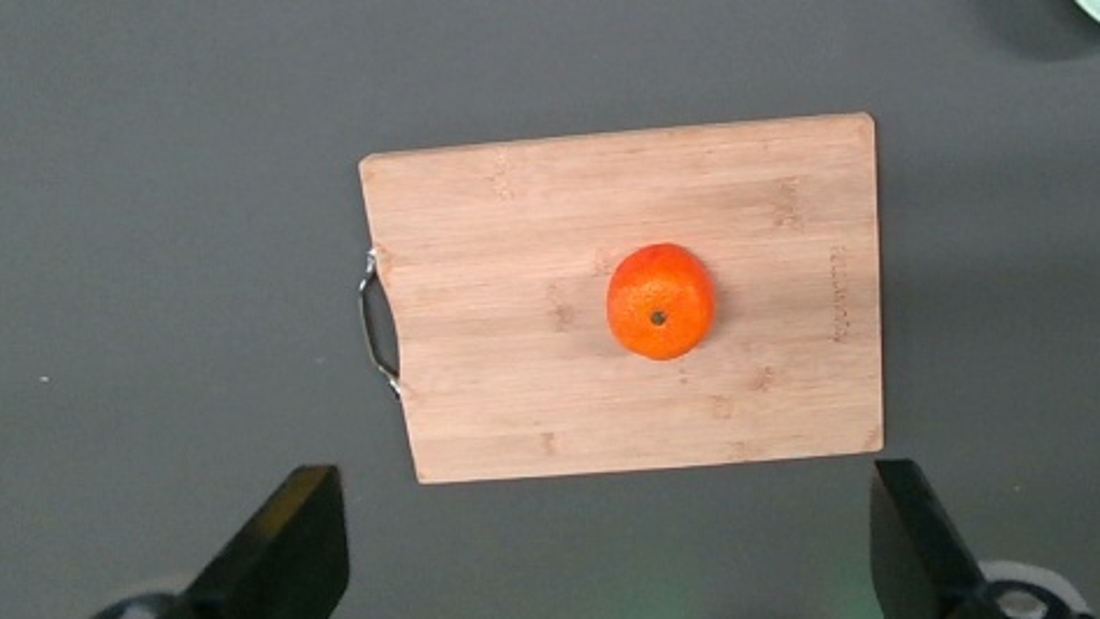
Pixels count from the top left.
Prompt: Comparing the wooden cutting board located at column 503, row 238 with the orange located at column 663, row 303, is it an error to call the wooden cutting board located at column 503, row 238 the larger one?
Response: no

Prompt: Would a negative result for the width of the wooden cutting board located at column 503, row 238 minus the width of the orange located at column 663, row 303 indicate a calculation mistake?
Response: yes

